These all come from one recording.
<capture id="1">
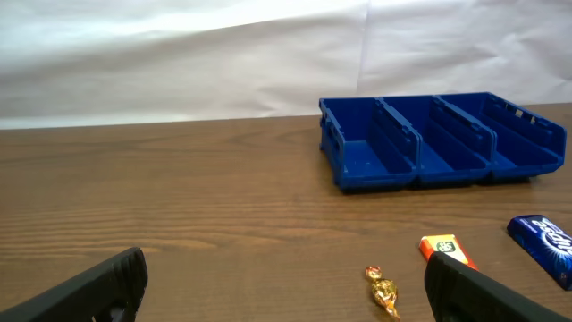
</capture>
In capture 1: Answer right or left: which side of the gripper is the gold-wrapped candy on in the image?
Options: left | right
right
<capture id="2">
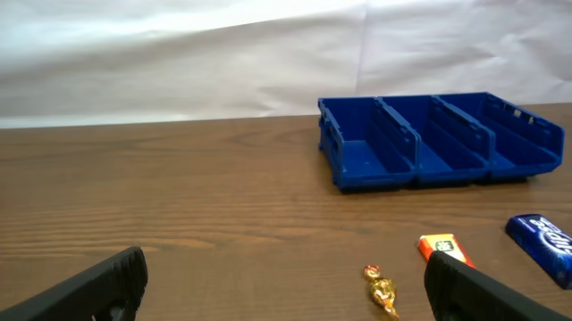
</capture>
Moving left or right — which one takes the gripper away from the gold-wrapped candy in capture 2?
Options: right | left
left
